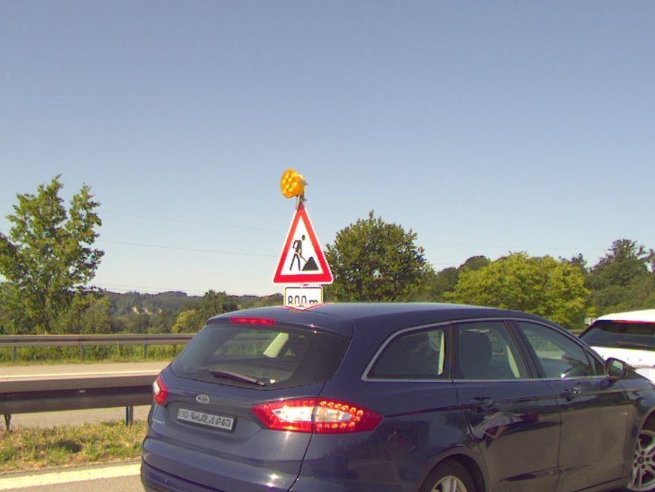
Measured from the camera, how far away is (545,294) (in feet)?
152

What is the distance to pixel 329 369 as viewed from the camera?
151 inches

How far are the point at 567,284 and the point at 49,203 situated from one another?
102 feet

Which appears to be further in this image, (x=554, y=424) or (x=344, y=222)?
(x=344, y=222)

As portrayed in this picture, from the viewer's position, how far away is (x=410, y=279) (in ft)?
137

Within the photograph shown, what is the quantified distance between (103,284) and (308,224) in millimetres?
20237

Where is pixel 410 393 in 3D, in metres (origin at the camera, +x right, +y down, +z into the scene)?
(0.43, 0.76, 4.07)

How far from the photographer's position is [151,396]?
4.40 m

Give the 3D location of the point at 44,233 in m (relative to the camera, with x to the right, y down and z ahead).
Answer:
(-9.94, -0.47, 24.92)

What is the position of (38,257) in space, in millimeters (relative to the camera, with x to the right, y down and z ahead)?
(-10168, 333, 24885)

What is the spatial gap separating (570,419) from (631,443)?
1235 mm

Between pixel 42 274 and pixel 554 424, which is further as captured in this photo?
pixel 42 274

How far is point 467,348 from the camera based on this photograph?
17.1ft

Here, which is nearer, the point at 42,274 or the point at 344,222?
the point at 42,274

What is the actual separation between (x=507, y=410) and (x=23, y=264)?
84.5ft

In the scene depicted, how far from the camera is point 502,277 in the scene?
4700 centimetres

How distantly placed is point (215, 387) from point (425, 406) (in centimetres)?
112

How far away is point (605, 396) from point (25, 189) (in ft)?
81.0

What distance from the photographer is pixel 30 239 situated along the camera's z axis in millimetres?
24746

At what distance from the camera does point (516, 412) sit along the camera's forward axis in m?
4.76

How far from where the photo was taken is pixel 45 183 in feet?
85.0

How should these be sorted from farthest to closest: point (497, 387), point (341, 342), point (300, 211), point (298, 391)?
point (300, 211), point (497, 387), point (341, 342), point (298, 391)

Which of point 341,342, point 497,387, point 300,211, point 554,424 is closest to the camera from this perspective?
point 341,342
